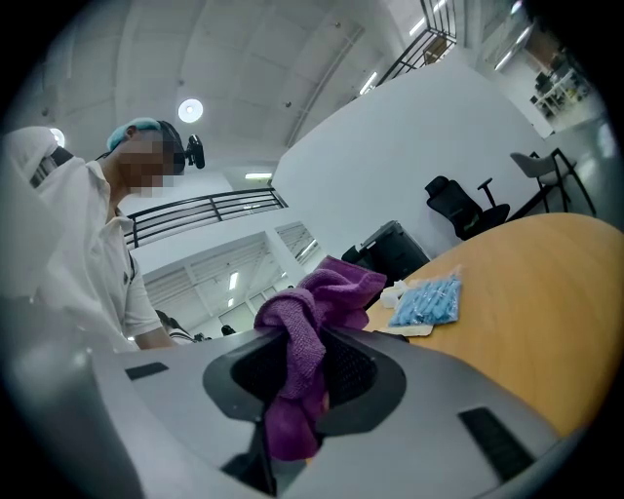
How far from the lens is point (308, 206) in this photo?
293.6cm

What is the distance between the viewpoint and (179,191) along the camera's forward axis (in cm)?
249.8

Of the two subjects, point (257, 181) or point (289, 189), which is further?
point (257, 181)

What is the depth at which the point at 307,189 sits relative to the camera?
2.801m

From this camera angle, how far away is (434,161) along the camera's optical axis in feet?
4.391

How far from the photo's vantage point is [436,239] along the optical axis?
162.5cm

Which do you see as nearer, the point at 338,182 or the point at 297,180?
the point at 338,182

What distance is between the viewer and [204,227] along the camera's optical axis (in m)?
2.152

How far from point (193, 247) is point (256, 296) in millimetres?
5840

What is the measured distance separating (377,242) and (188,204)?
11.102 ft

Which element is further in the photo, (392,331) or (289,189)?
(289,189)

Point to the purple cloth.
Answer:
(313, 302)

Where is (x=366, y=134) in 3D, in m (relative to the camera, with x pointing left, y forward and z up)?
(-0.853, 1.743, 1.739)

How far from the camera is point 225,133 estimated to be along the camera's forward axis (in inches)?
140.13

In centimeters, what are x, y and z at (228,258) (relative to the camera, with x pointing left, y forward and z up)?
(177.0, 303.3, -15.7)

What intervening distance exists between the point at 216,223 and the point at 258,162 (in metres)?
3.038

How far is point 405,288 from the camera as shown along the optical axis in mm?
616

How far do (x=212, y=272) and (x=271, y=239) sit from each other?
1.683 m
